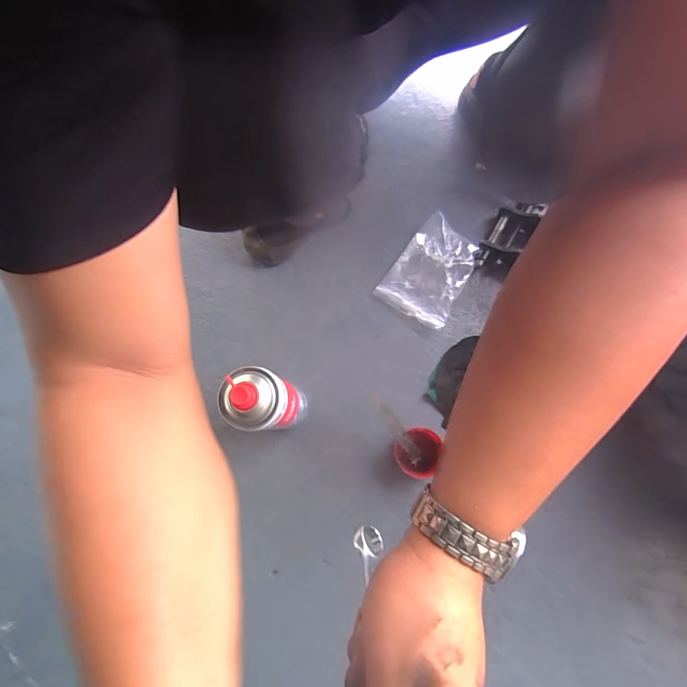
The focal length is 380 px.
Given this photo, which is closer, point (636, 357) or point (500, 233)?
point (636, 357)

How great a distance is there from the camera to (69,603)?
194 mm

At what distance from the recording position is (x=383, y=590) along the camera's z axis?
213 mm

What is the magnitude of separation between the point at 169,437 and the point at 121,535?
0.185ft

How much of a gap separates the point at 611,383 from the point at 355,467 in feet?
1.342

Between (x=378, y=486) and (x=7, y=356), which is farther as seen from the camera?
(x=7, y=356)

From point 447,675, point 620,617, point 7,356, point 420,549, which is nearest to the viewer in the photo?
point 447,675

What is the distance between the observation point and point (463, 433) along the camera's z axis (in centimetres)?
22.9

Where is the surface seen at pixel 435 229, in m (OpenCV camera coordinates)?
(0.145, -0.180, 0.609)

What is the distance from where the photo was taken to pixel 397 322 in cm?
60.3

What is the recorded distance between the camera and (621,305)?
0.193m

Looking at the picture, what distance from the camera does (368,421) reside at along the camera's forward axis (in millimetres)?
575

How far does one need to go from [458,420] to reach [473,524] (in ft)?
0.191

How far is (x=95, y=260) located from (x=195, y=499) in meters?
0.142

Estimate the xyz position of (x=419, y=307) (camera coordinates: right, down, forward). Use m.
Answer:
(0.116, -0.056, 0.589)

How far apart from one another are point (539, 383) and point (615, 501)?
52.8cm

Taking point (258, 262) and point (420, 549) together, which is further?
point (258, 262)

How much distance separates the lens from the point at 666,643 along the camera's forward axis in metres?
0.493

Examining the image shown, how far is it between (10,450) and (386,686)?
659 millimetres

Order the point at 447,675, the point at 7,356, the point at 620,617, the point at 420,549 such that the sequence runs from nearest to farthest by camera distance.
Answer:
the point at 447,675 < the point at 420,549 < the point at 620,617 < the point at 7,356

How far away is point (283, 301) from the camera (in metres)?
0.606

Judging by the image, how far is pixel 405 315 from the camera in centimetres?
59.9

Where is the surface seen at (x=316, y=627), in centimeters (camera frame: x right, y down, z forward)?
(-3.2, 34.0, 46.1)
